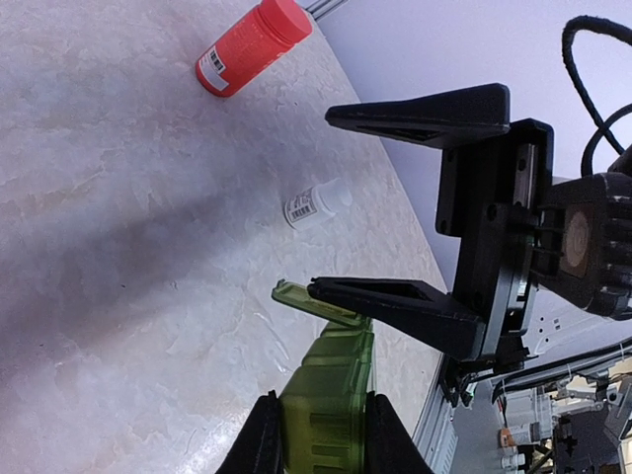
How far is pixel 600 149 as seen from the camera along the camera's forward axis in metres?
0.52

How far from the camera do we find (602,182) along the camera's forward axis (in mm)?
70

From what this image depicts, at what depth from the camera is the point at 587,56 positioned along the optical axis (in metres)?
0.48

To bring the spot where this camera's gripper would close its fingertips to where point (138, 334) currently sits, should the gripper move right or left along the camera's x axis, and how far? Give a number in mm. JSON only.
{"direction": "left", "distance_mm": 104}

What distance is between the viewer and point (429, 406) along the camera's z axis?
0.44m

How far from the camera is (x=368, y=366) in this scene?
0.10 metres

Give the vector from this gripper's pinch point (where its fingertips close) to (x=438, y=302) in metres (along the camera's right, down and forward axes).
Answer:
(0.053, -0.021, 0.055)

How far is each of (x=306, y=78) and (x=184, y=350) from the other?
17.03 inches

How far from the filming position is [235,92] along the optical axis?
1.044 feet

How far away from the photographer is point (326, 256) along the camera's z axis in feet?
1.20

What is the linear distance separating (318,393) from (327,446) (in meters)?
0.01

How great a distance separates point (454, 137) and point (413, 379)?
370mm

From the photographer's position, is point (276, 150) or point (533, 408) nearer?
point (276, 150)

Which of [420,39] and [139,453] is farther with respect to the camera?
[420,39]

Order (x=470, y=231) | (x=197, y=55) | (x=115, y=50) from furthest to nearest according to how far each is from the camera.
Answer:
(x=197, y=55), (x=115, y=50), (x=470, y=231)

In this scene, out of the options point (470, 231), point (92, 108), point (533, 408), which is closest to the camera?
point (470, 231)

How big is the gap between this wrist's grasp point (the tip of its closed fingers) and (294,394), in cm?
2.0

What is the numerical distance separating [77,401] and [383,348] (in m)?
0.33

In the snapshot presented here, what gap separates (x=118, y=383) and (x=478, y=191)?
0.21 metres

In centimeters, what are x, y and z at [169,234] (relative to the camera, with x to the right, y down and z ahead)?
(-9.9, -0.2, 22.1)

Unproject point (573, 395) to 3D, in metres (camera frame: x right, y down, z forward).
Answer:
(1.001, 0.617, 1.009)

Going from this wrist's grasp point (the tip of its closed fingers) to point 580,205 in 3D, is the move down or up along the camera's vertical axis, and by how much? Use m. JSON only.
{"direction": "up", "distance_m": 0.060}

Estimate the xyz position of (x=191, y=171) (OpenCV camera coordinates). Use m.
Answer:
(-0.097, -0.051, 0.255)

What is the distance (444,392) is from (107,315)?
1.644 ft

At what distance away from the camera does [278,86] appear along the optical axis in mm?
414

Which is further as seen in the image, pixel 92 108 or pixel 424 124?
pixel 92 108

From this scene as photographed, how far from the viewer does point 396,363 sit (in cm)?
40.6
